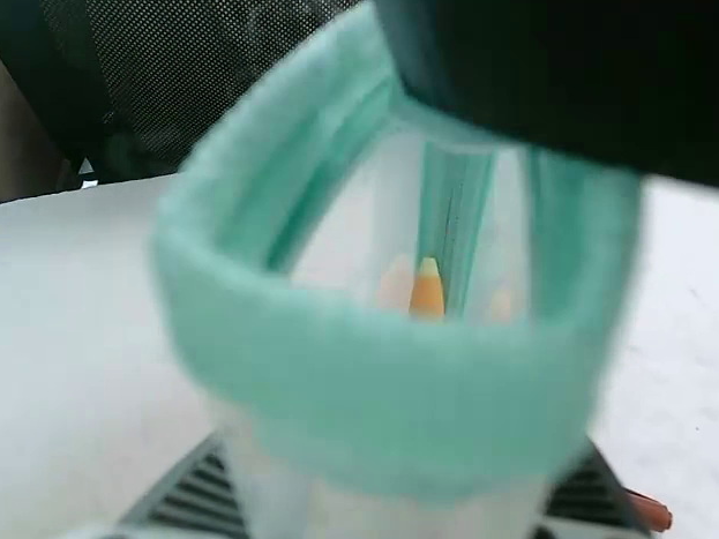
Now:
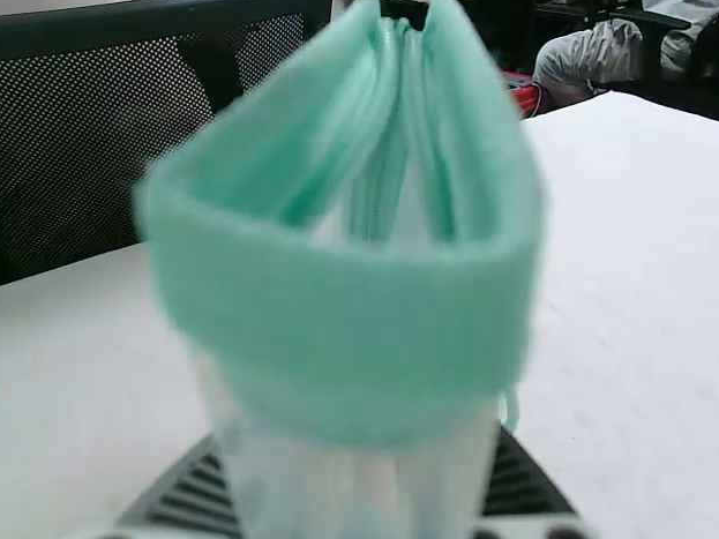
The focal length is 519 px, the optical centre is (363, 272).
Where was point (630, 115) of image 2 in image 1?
out of view
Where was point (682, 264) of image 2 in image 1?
out of view
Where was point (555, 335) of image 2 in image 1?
[701, 324]
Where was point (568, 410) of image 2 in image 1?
[702, 403]
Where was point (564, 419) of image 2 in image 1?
[697, 411]
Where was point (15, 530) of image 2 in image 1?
[166, 394]
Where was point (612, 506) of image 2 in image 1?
out of view
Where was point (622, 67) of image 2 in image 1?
out of view
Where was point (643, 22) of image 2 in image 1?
out of view
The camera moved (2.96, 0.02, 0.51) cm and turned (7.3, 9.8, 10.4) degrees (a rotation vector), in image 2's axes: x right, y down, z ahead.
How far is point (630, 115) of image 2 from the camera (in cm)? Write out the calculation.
Match in image 1: out of view, so can't triangulate
Depth ≈ 62.3 cm
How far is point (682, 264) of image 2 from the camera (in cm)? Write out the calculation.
Match in image 1: out of view, so can't triangulate
Depth ≈ 38.1 cm
